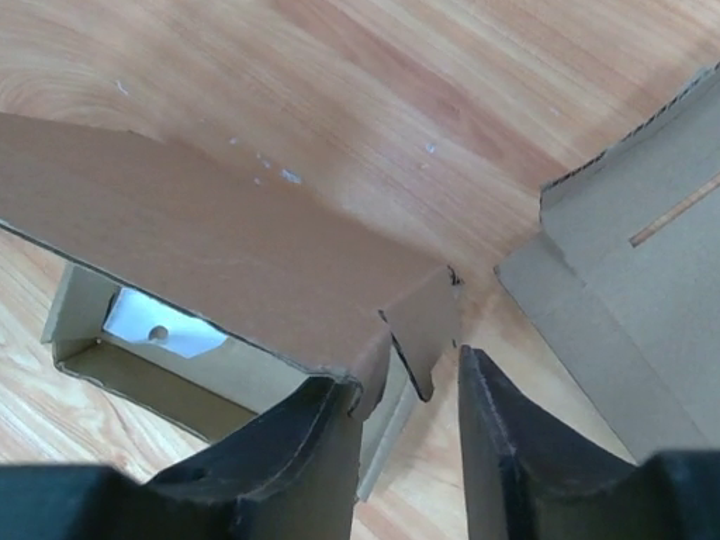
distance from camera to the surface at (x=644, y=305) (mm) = 199
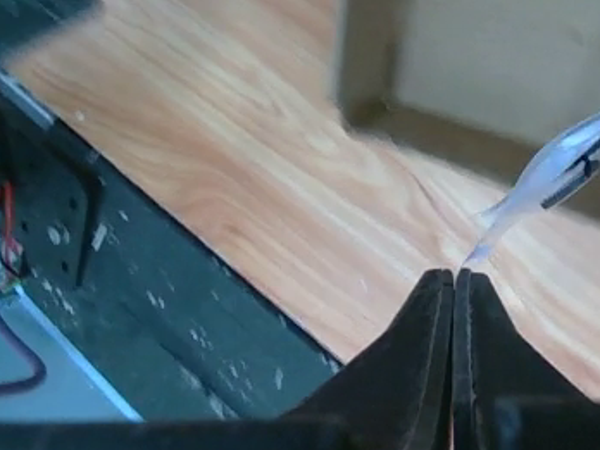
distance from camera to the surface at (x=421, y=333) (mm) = 104
